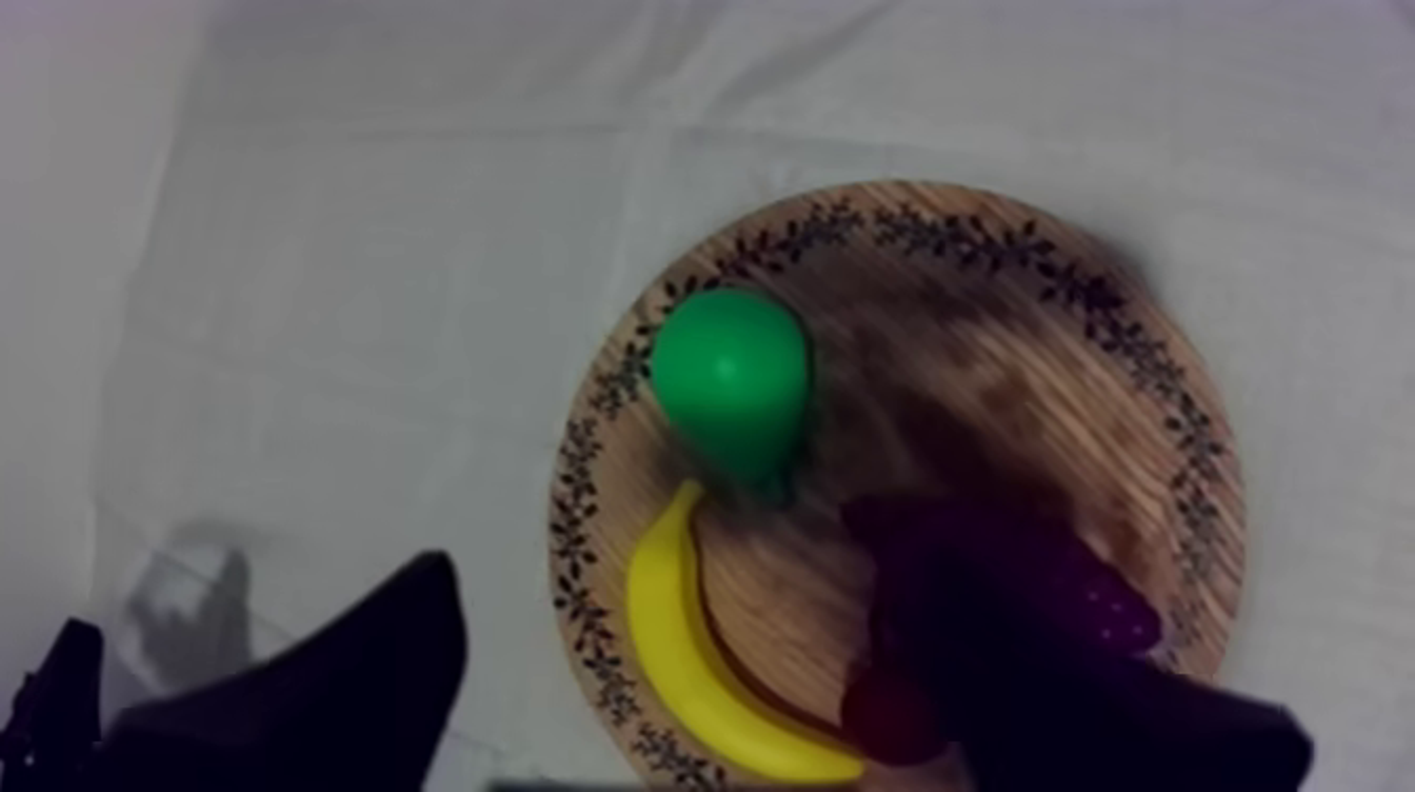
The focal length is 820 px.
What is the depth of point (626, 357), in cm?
37.8
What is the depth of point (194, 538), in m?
0.500
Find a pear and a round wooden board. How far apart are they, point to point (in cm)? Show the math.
Pear: at (729, 380), depth ≈ 30.3 cm
Round wooden board: at (961, 390), depth ≈ 33.0 cm
Difference across the image ≈ 9.6 cm
Depth difference = 33.0 - 30.3 = 2.7 cm
Total distance = √(difference across the image² + depth difference²) = √(9.6² + 2.7²) = 10.0 cm
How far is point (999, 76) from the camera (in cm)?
33.3
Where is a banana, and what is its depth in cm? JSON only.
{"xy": [706, 672], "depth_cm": 32.7}
